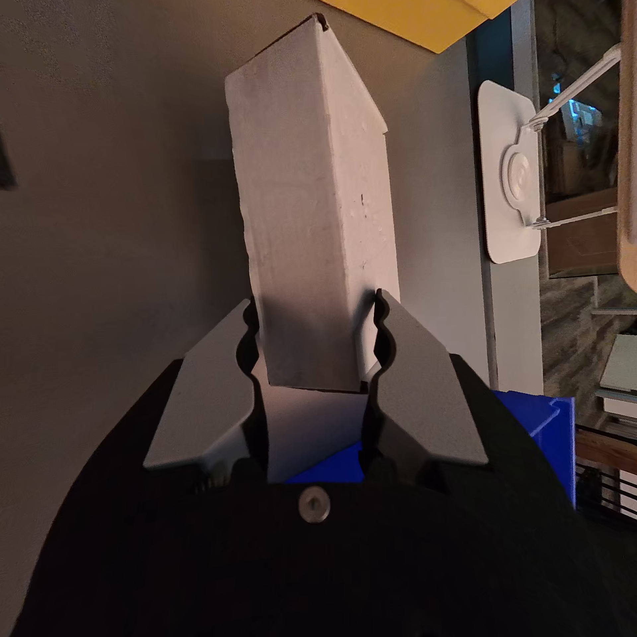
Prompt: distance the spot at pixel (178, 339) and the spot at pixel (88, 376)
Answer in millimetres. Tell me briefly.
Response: About 47mm apart.

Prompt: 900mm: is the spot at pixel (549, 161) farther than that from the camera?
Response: yes

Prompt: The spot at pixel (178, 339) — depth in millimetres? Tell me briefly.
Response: Its depth is about 168mm.

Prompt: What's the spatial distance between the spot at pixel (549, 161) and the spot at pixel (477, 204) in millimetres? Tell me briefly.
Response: Somewhere around 2630mm.

